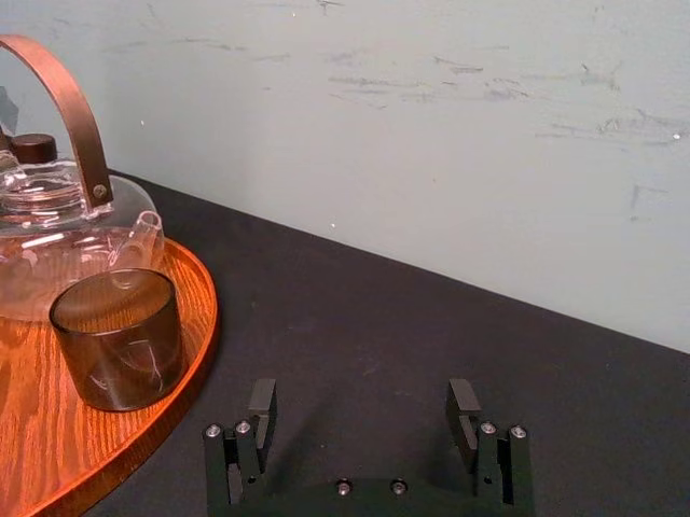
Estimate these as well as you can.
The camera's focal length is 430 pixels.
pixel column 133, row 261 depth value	309 mm
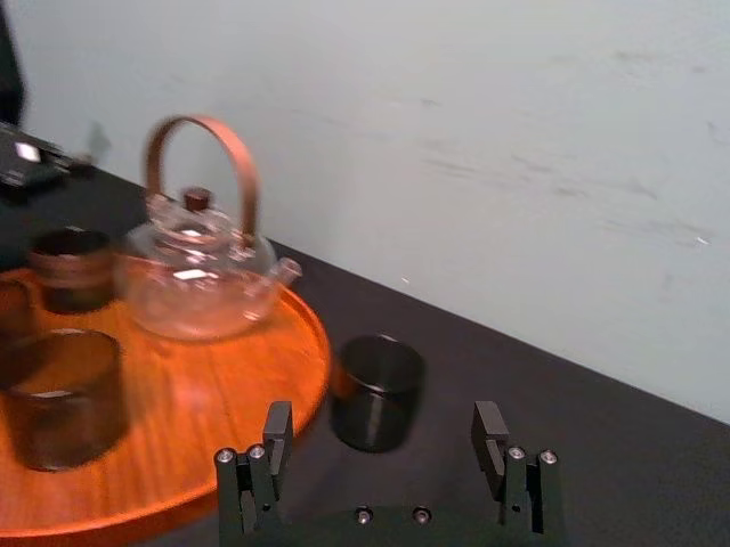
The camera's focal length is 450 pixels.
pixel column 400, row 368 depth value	351 mm
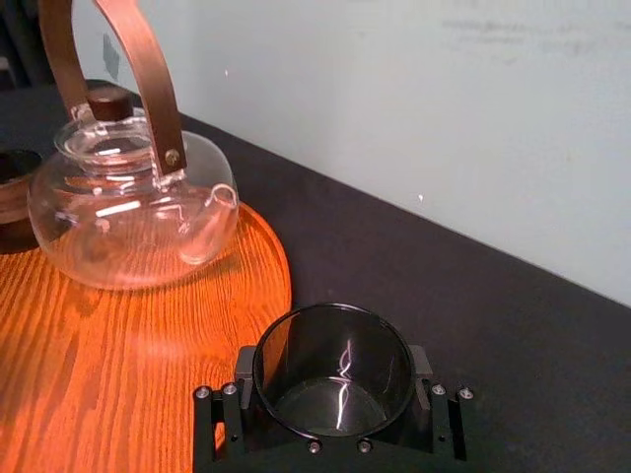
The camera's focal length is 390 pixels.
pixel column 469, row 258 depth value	322 mm
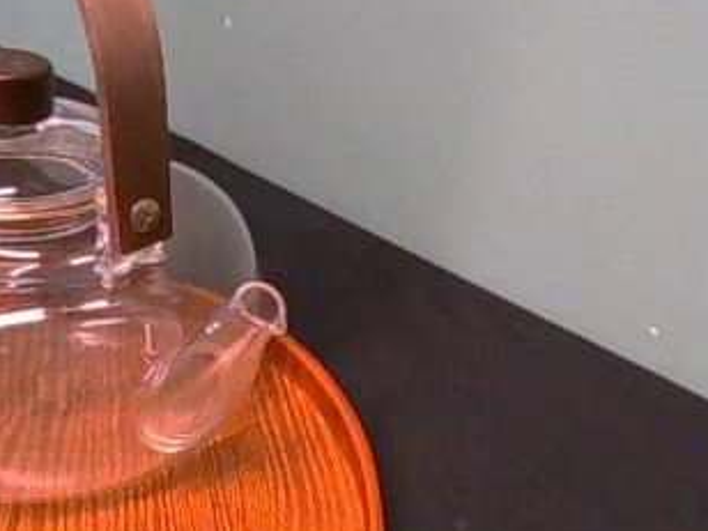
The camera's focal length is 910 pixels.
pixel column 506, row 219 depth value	438 mm
